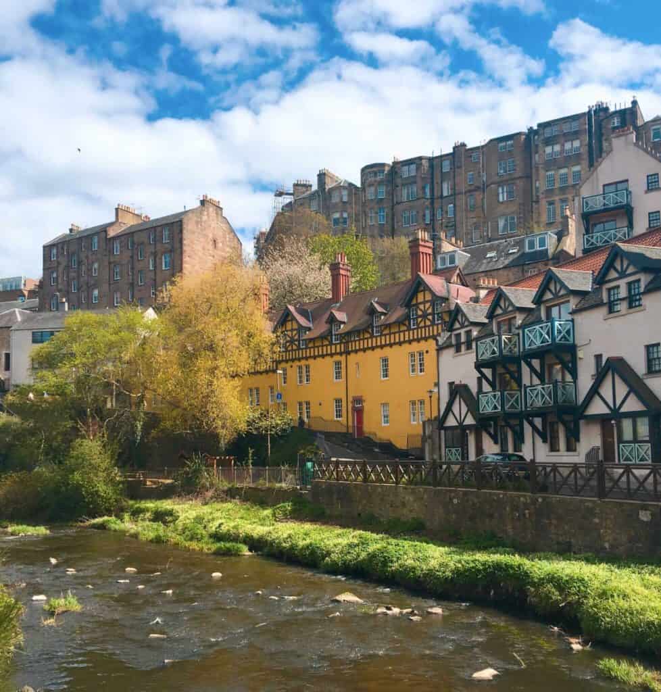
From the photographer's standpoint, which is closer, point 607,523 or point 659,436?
point 607,523

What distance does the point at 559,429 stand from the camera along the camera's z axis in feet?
103

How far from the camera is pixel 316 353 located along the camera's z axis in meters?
51.8

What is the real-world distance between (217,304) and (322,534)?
21.8 metres

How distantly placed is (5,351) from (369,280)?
108ft

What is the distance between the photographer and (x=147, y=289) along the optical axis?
78.5m

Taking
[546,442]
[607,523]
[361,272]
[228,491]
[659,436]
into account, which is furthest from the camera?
[361,272]

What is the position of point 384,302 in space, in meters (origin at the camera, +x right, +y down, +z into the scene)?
(3.40, -2.72, 49.00)

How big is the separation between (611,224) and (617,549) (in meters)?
29.4

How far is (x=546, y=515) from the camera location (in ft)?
75.1

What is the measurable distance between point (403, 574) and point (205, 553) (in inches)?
409

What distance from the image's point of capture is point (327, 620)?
1942 cm

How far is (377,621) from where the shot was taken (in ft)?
62.7

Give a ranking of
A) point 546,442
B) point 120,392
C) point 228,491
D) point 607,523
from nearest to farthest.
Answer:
point 607,523 → point 546,442 → point 228,491 → point 120,392

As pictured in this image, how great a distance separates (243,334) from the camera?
156 ft

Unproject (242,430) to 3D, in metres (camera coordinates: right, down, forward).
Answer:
(-5.12, 4.92, 45.91)

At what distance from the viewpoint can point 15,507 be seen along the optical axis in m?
42.6

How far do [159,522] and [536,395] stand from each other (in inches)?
737

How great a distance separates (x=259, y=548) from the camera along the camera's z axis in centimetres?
3012

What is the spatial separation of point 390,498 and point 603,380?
903 centimetres

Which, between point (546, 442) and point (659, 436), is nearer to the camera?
point (659, 436)

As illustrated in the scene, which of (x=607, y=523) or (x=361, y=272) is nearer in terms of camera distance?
(x=607, y=523)

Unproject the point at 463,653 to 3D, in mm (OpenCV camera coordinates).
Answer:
(2799, 6442, 16469)
